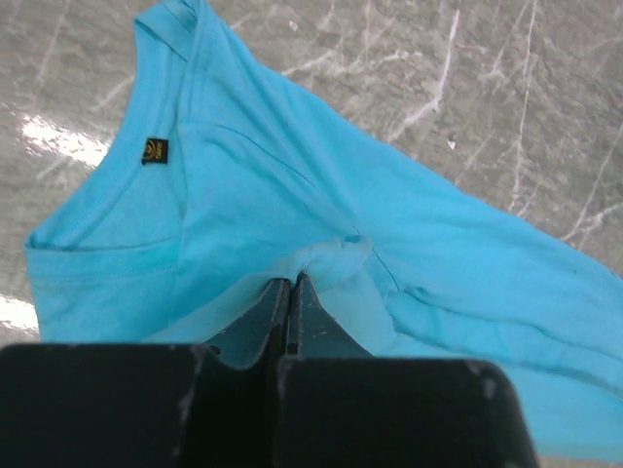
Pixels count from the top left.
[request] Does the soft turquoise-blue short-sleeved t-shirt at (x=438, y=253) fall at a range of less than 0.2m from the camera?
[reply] No
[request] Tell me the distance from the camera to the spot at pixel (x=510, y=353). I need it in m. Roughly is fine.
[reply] 0.39m
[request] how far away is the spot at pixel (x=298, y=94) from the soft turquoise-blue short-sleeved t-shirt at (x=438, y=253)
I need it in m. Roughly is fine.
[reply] 0.19m
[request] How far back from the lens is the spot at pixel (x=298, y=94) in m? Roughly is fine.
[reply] 0.29m
